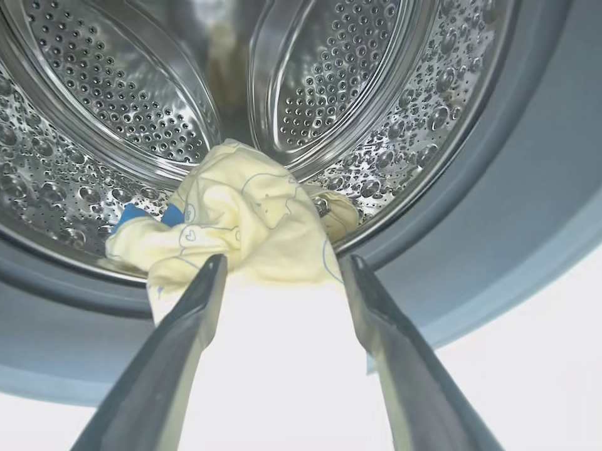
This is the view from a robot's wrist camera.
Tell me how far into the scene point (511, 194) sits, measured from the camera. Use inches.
5.2 inches
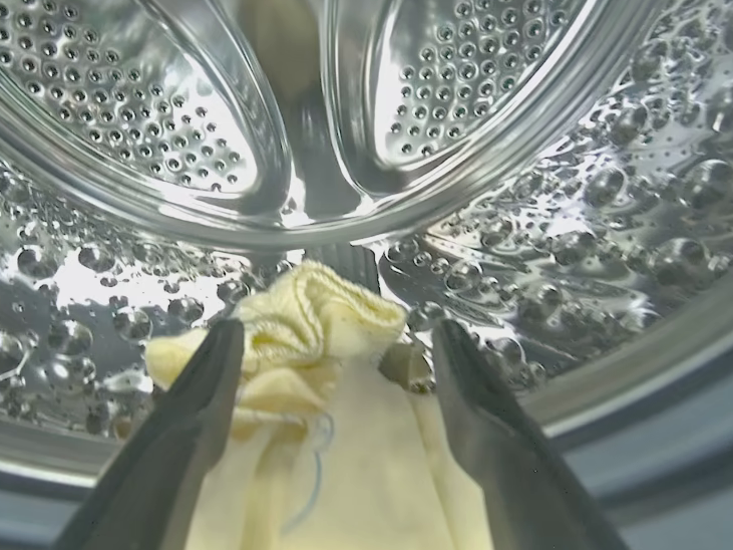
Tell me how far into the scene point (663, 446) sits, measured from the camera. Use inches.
5.3 inches
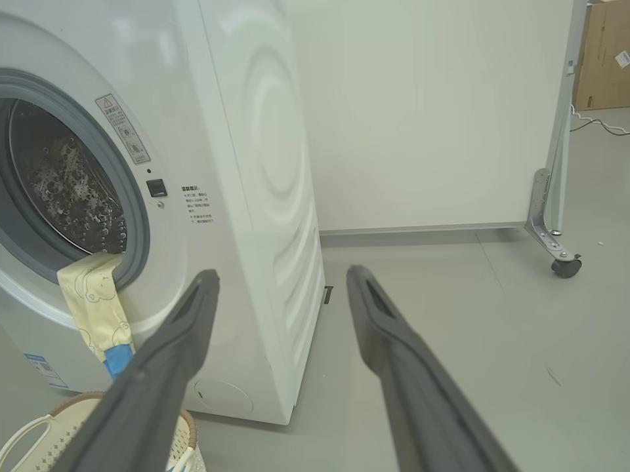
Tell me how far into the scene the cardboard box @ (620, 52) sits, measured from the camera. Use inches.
72.5 inches
